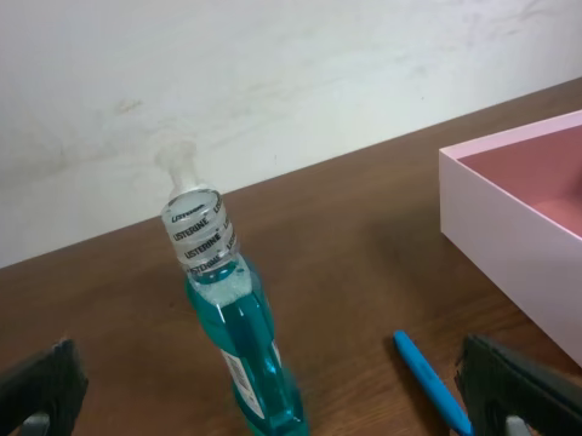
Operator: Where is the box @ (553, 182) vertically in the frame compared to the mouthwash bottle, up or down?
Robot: up
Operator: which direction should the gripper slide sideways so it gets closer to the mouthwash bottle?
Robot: left
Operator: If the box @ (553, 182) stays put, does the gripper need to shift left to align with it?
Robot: no
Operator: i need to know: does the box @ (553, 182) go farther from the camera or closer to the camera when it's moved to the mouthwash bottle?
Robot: closer
